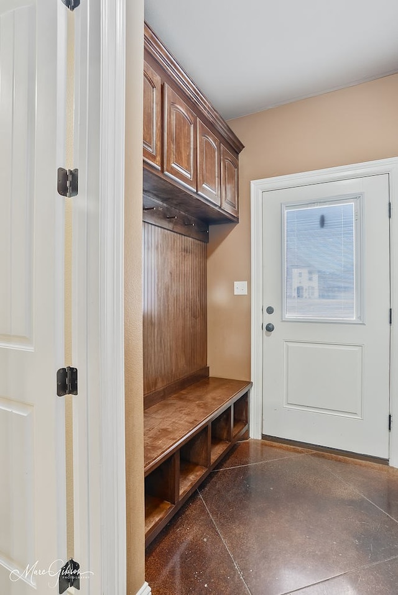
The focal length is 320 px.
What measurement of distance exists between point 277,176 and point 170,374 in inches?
70.1

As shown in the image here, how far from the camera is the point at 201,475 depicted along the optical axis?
1.92 metres

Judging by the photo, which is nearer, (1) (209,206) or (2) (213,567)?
(2) (213,567)

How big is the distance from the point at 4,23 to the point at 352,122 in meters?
2.24

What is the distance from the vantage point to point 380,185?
2.30 meters

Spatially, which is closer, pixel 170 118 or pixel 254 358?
pixel 170 118

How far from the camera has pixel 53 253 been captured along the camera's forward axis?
1021 mm

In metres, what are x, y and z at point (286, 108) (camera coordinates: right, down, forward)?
(0.70, -1.53, 2.61)

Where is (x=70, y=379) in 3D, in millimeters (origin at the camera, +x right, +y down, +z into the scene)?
(-410, 261, 1035)

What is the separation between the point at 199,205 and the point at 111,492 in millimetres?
1840

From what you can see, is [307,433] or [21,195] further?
[307,433]

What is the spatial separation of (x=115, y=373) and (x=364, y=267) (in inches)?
79.3

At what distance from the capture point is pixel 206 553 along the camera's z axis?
1.46 meters

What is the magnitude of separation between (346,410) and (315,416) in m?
0.23

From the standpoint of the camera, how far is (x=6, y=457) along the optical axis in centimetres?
116

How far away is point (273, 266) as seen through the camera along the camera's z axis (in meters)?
2.64

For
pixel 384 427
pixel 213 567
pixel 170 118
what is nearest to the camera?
pixel 213 567

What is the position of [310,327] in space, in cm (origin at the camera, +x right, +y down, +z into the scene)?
(86, 23, 252)

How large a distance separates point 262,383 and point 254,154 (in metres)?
1.92

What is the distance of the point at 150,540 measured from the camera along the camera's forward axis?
1431mm

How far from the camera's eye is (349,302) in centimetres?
240

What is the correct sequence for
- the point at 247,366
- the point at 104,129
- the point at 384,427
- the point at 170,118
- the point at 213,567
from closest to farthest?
the point at 104,129 → the point at 213,567 → the point at 170,118 → the point at 384,427 → the point at 247,366

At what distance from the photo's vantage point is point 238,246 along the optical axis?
279 cm
